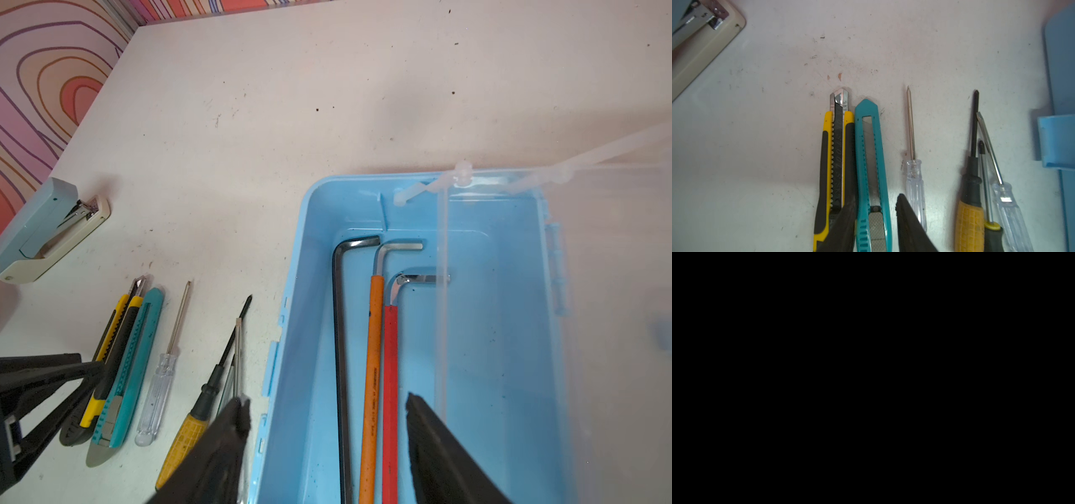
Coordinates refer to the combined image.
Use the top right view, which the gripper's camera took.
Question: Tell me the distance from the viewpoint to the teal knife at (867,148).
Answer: 0.147 metres.

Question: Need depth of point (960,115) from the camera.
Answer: 0.151 metres.

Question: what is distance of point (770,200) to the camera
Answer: 0.146 metres.

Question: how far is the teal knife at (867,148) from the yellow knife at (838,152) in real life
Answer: 0.030 metres.

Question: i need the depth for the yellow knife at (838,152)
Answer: 0.140 metres.

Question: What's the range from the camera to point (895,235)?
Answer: 0.145 metres.

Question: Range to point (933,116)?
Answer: 0.151 metres.

